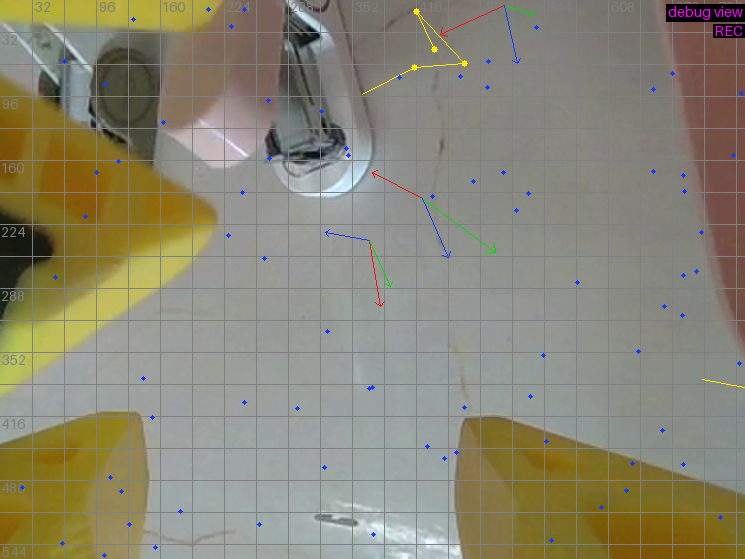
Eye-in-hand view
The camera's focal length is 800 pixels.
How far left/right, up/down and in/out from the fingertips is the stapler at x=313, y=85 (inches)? 0.1 inches to the right, 0.0 inches up, 4.6 inches forward.
